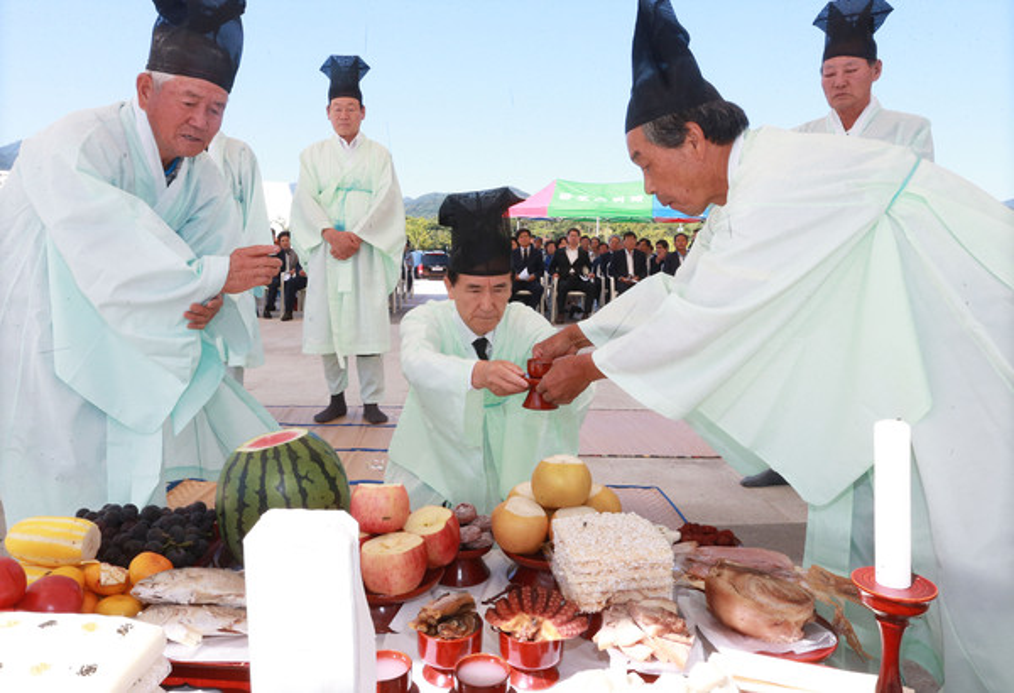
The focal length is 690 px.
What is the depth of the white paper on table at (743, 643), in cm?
110.8
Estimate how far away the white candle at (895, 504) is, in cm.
76.5
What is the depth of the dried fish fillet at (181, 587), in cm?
111.8
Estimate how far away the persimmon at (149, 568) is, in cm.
120.2
